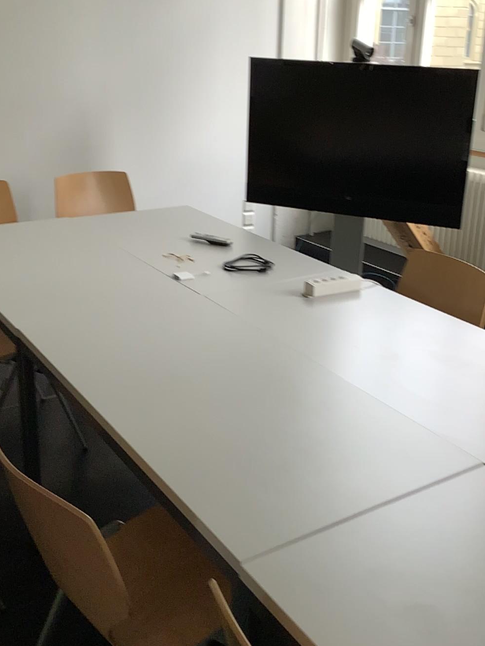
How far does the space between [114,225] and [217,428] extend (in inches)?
69.6

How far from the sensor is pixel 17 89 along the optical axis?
4.29m

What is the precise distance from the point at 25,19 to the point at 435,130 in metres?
2.29

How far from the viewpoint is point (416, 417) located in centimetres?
181

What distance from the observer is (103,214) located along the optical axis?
373 centimetres

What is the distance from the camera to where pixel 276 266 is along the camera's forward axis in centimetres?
288

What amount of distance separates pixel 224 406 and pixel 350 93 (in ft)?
9.38

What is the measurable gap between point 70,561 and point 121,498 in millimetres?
1226

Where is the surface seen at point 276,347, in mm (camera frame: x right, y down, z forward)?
(94, 67, 2179)

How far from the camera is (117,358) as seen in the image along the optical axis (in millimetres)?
2077

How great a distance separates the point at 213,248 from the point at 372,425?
4.79ft

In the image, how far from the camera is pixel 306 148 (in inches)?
174

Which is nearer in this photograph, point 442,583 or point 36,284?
point 442,583

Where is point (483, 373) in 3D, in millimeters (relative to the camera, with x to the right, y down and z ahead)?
(633, 133, 2062)

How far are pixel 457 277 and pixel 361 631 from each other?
1728mm

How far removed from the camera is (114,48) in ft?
14.8

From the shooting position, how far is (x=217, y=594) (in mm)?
1335

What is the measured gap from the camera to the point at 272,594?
126cm

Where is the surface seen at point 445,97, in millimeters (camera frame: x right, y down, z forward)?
(1073, -1190, 4030)
